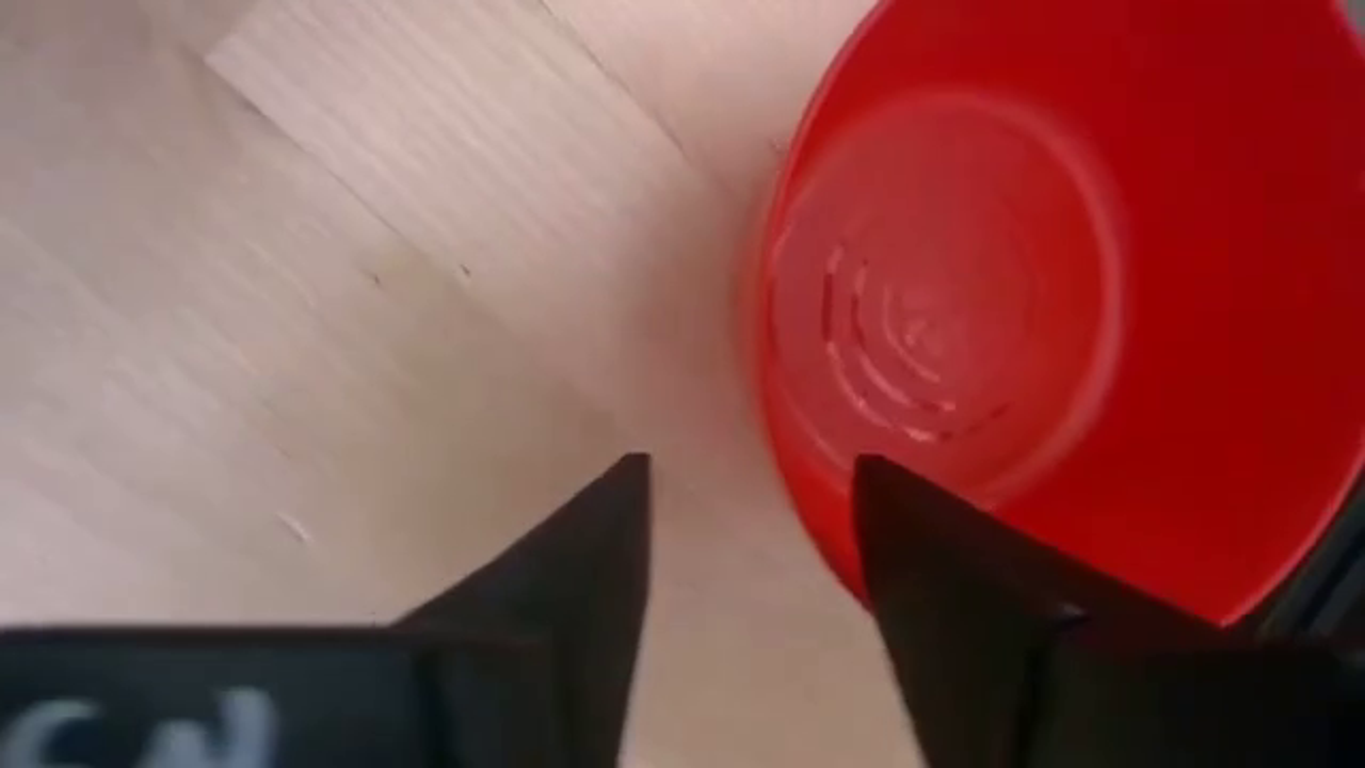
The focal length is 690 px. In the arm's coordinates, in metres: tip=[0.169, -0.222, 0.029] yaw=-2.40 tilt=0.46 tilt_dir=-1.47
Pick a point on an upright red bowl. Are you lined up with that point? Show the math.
Upright red bowl: pixel (1003, 299)
Going straight down, the gripper lands at: (664, 468)
Gap right in the image ≈ 0.071 m
Gap up in the image ≈ 0.038 m
Image right, in the arm's axes = (cos(yaw), sin(yaw)) = (cos(-2.40), sin(-2.40)) = (-0.737, -0.675)
Image up, in the arm's axes = (-sin(yaw), cos(yaw)) = (0.675, -0.737)
Move = gap right × image right + gap up × image up = 0.071 × (-0.737, -0.675) + 0.038 × (0.675, -0.737) = (-0.027, -0.076) m
Goal = tip + move = (0.169, -0.222) + (-0.027, -0.076) = (0.142, -0.298) m
Length of the move = √((-0.027)² + (-0.076)²) = 0.081 m
Lined up (within 0.02 m)? 0.081 ≥ 0.02, so no
